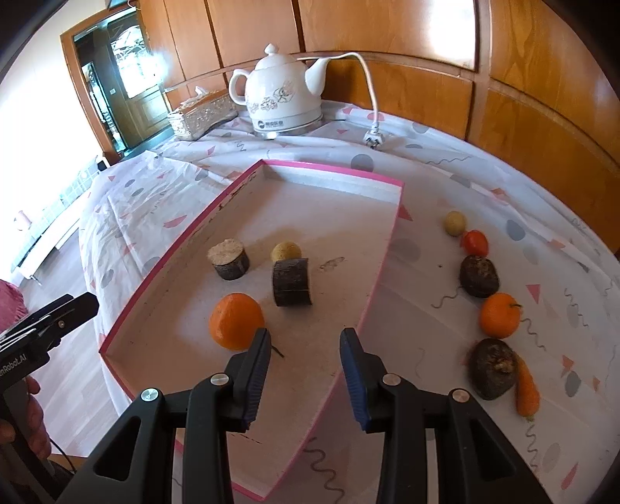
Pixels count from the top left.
The estimated depth of the spot at pixel [302, 219] from the camera is 10 in.
A straight line from the spot at pixel [212, 306] to the spot at pixel [302, 219] would be 5 in long.
Of the spot at pixel [179, 116] and the spot at pixel [451, 285], the shallower in depth is the spot at pixel [451, 285].
Of the spot at pixel [120, 156] and the spot at pixel [212, 306], the more distant from the viewpoint is the spot at pixel [120, 156].
Between the spot at pixel [443, 209] and the spot at pixel [317, 396], the one closer to the camera is the spot at pixel [317, 396].
